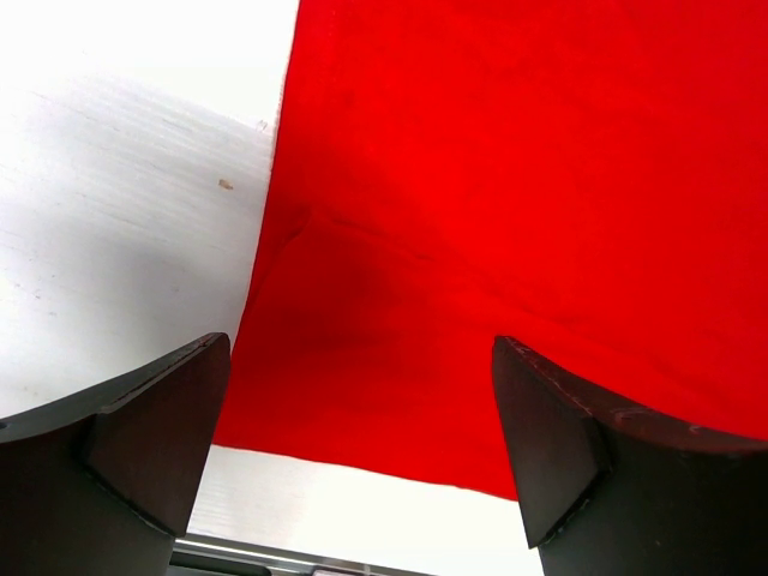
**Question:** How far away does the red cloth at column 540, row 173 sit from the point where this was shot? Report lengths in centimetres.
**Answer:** 22.0cm

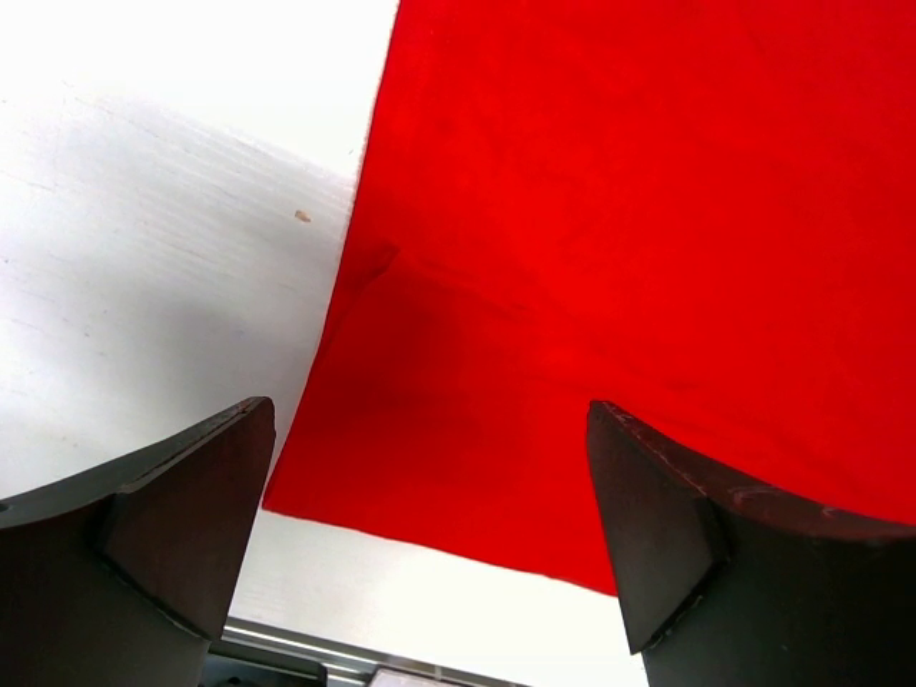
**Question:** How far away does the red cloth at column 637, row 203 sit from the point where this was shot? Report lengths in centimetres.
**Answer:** 23.0cm

